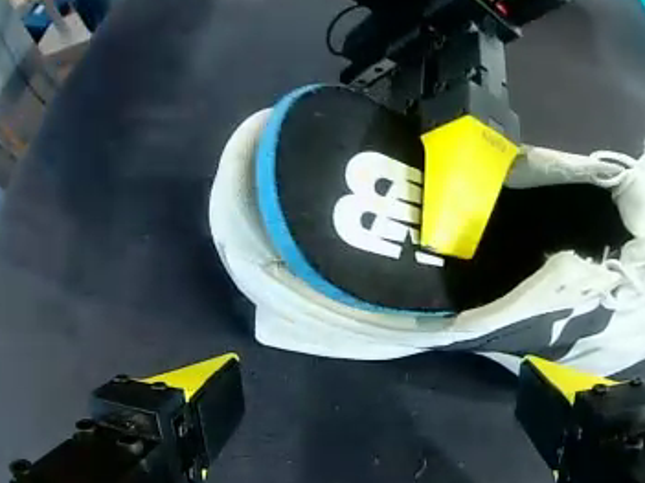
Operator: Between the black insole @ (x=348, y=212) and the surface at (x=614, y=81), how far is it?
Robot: 33.0 cm
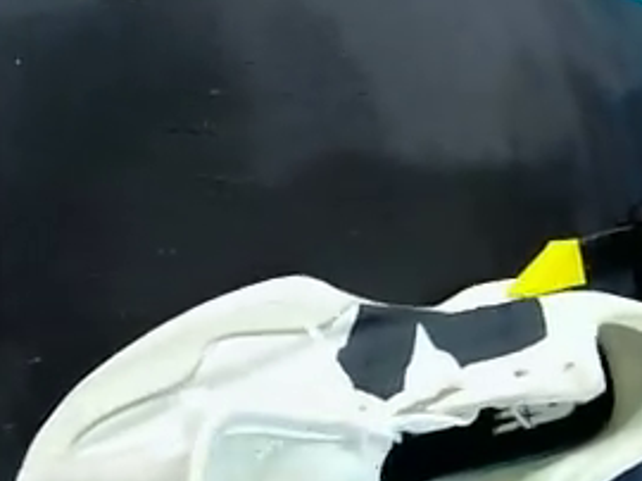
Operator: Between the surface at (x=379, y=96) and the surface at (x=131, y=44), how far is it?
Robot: 11.9 cm
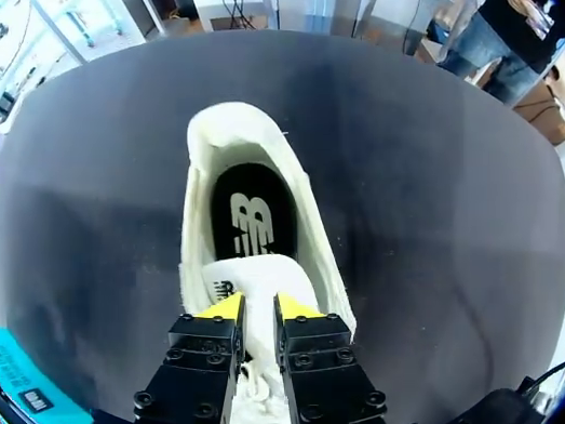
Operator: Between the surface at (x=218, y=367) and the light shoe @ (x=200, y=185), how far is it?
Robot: 9.7 cm
